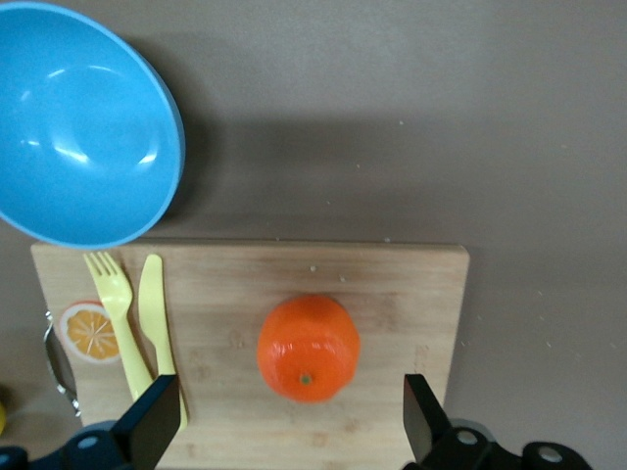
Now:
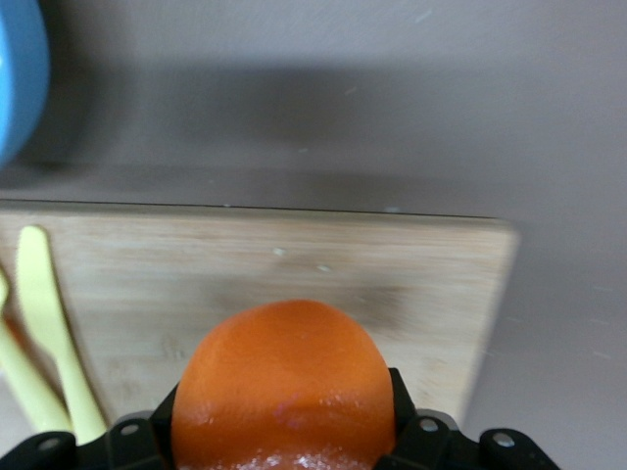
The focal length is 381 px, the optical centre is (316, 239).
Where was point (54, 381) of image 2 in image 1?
[151, 364]
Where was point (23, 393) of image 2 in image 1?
[129, 373]
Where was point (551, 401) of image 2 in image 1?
[514, 382]
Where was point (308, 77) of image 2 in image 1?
[331, 159]
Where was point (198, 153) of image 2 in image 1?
[261, 205]
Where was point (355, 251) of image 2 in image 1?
[363, 267]
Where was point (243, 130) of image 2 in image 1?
[290, 191]
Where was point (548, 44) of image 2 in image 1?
[478, 137]
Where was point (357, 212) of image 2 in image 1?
[364, 242]
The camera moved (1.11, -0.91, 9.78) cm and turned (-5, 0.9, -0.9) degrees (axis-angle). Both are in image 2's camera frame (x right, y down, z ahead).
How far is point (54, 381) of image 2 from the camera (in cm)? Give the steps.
Match in image 1: (151, 364)
Lens distortion: small
Corrected for the turn = (151, 364) rotated by (5, -0.9, 0.9) degrees = (146, 326)
Disparity in x = 146 - 54 = 92 px
Pixels from centre = 146 - 316 = -170 px
Depth = (focal length * move right - pixels from centre * move ahead) / disparity = (381 * 1.11 - (-170) * 9.78) / 92 = (422.91 - (-1662.6)) / 92 = 2085.51 / 92 = 22.7 cm
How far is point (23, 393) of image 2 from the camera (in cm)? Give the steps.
Match in image 1: (129, 373)
Lens distortion: small
Corrected for the turn = (129, 373) rotated by (5, -0.9, 0.9) degrees = (125, 335)
Disparity in x = 125 - 23 = 102 px
Pixels from centre = 125 - 316 = -191 px
Depth = (focal length * move right - pixels from centre * move ahead) / disparity = (381 * 1.11 - (-191) * 9.78) / 102 = (422.91 - (-1867.98)) / 102 = 2290.89 / 102 = 22.5 cm
